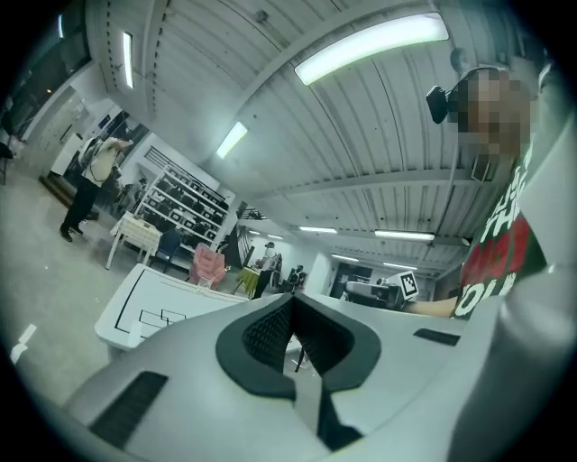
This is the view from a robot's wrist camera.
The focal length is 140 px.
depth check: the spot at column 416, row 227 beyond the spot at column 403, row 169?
yes
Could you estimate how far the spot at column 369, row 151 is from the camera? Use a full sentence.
The scene depth at the spot at column 369, row 151 is 1.58 meters.
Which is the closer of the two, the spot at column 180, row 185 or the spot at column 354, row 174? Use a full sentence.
Of the two, the spot at column 180, row 185 and the spot at column 354, row 174, the one nearest the camera is the spot at column 354, row 174.
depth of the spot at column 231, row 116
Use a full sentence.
The distance from the camera to the spot at column 231, row 116 is 1.59 meters.
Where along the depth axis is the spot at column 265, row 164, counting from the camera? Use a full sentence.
Measured from the camera, the spot at column 265, row 164 is 2.72 meters away.
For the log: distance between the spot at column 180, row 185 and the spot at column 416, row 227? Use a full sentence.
The spot at column 180, row 185 and the spot at column 416, row 227 sit about 5.64 meters from each other.
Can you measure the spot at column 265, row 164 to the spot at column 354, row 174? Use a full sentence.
Measured point to point, the spot at column 265, row 164 and the spot at column 354, row 174 are 1.80 meters apart.
